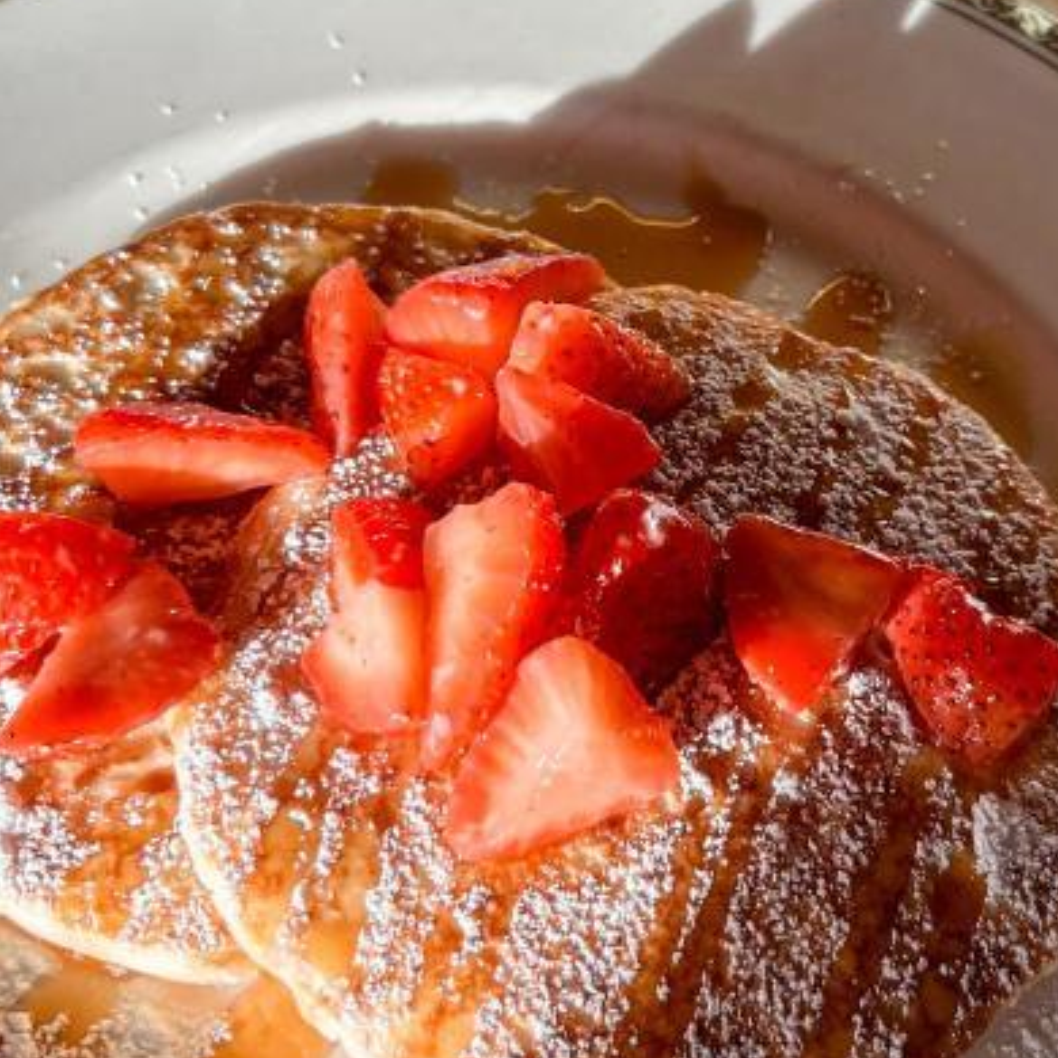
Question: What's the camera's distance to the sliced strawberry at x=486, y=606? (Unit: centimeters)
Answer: 40.3

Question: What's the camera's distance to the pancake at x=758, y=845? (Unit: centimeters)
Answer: 41.0

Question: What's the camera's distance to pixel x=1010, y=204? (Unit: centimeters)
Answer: 46.4

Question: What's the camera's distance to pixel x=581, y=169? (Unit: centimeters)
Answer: 47.1

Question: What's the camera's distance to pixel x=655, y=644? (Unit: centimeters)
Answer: 41.4

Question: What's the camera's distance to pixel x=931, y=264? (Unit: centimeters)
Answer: 46.4

